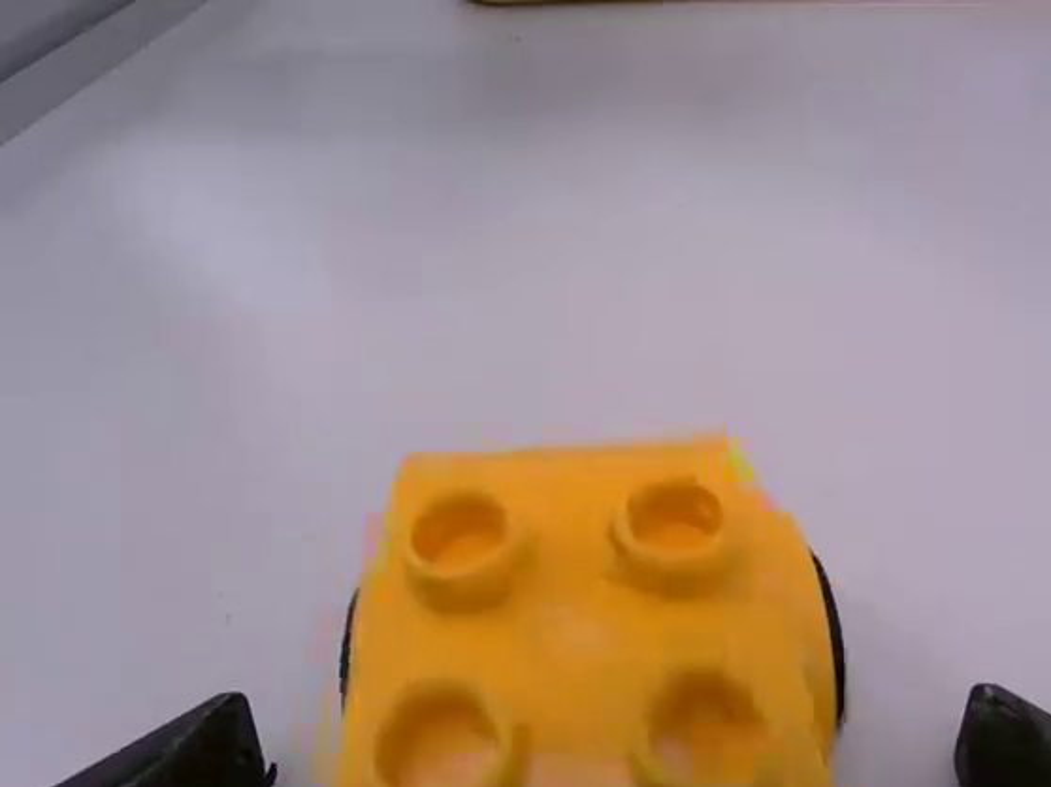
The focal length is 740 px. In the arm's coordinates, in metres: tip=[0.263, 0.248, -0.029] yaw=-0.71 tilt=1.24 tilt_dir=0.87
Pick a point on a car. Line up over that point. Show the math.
Car: at (575, 642)
Spot straight below the gripper: (610, 731)
Offset right in the image ≈ -0.002 m
Offset up in the image ≈ -0.004 m
Image right, in the arm's axes = (cos(yaw), sin(yaw)) = (cos(-0.71), sin(-0.71)) = (0.758, -0.652)
Image up, in the arm's axes = (-sin(yaw), cos(yaw)) = (0.652, 0.758)
Move = offset right * image right + offset up * image up = -0.002 * (0.758, -0.652) + (-0.004) * (0.652, 0.758) = (-0.004, -0.002) m
New position = tip + move = (0.263, 0.248) + (-0.004, -0.002) = (0.259, 0.246) m
Length of the move = sqrt((-0.004)^2 + (-0.002)^2) = 0.004 m
Already lined up (within 0.02 m)? 0.004 < 0.02, so yes
